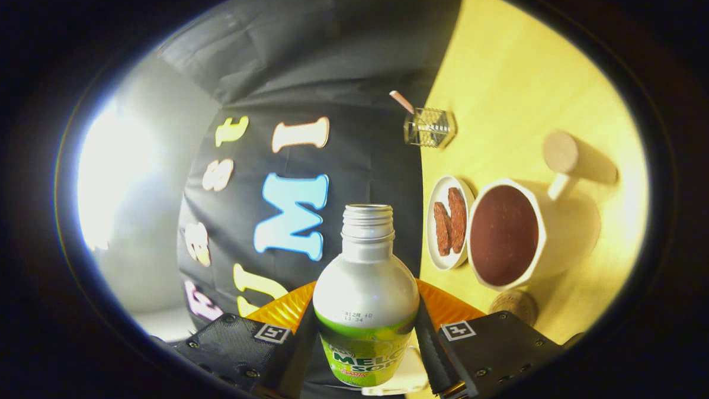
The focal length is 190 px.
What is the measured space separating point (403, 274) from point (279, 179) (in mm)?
694

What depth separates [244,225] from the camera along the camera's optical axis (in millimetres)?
667

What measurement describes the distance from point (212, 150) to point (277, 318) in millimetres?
1183

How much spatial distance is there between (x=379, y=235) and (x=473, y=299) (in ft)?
0.778

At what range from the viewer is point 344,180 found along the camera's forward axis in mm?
654

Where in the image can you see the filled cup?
(512,234)

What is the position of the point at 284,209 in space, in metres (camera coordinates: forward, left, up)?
(0.655, 0.247, -0.038)

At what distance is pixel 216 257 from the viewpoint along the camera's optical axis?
65.4 centimetres

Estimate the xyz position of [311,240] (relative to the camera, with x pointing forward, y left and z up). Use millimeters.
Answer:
(604, 139, -151)

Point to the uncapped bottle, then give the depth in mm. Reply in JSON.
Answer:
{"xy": [365, 290], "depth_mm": 86}

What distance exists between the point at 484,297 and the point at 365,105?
0.861 m

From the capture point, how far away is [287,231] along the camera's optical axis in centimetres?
62.6

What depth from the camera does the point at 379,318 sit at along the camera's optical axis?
0.260 ft

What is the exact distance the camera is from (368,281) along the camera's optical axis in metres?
0.090

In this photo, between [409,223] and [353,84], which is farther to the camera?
[353,84]

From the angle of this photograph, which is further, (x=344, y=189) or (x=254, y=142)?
(x=254, y=142)

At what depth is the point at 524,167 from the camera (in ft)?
0.513

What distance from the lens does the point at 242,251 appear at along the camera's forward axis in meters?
0.635

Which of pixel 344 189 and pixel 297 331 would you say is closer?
pixel 297 331
